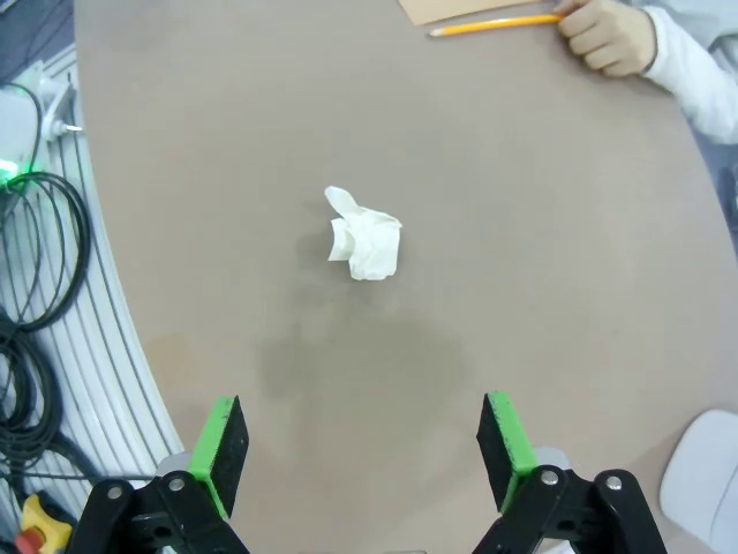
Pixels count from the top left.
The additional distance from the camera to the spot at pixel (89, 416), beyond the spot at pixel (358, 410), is 13.3 cm.
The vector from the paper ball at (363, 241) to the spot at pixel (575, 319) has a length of 19.3 cm.
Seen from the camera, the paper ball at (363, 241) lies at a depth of 30.1 cm.
